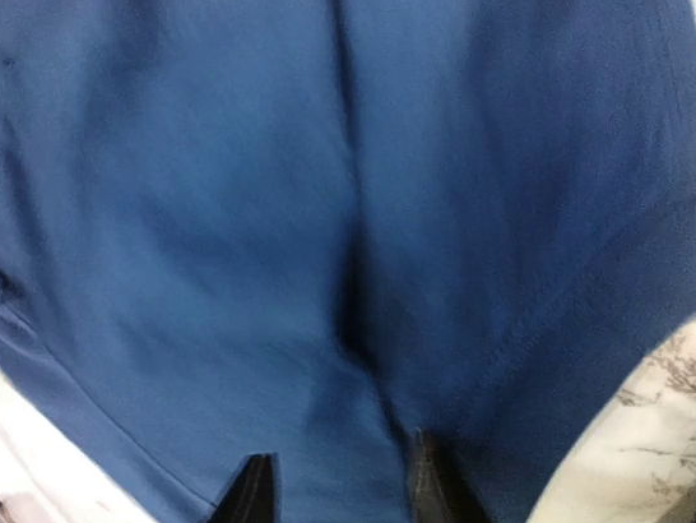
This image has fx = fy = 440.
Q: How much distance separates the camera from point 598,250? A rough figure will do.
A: roughly 76 mm
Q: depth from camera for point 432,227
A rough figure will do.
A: roughly 91 mm
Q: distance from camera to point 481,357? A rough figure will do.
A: roughly 96 mm
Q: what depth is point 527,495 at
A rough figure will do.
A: roughly 98 mm
